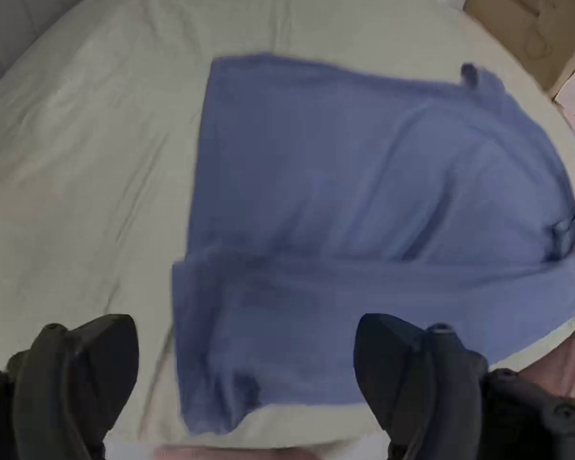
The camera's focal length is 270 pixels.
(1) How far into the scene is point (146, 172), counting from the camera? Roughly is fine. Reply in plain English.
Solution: 219 millimeters.
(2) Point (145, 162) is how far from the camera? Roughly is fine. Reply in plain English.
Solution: Looks like 223 millimeters.
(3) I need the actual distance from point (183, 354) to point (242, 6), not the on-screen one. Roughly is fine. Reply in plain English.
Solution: The distance is about 552 millimeters.
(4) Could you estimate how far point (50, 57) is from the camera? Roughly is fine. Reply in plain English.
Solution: 281 millimeters from the camera.
